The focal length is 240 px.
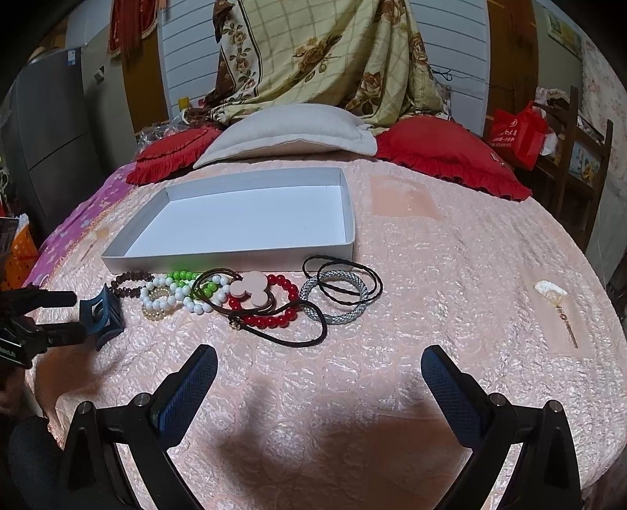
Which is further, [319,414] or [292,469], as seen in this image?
[319,414]

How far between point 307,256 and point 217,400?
0.147 metres

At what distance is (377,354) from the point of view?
172 millimetres

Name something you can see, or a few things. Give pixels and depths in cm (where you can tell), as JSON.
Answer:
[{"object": "purple cloth", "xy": [78, 220]}, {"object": "red bag", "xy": [517, 133]}, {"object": "grey cushion", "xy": [290, 130], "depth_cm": 44.2}, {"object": "small fan-shaped pendant", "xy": [554, 294]}, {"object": "silver bangle", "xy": [337, 298]}, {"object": "clip", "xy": [100, 316]}]

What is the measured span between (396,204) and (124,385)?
393mm

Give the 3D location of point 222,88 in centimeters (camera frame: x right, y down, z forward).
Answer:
(-42.9, -87.8, 79.8)

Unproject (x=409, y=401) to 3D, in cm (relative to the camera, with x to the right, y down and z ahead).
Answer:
(6.5, 8.5, 14.3)

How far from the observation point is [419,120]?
49.0 centimetres

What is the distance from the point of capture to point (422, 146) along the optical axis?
0.430 m

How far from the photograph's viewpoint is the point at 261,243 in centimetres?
27.5

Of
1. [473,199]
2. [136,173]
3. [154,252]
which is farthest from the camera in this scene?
[136,173]

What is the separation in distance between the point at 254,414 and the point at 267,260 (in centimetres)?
13.9

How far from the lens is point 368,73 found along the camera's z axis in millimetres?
693

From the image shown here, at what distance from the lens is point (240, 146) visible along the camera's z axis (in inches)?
18.57

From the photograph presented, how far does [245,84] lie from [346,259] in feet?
3.708

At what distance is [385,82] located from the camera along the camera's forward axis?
2.410ft

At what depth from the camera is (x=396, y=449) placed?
0.395 ft

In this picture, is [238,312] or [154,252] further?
[154,252]
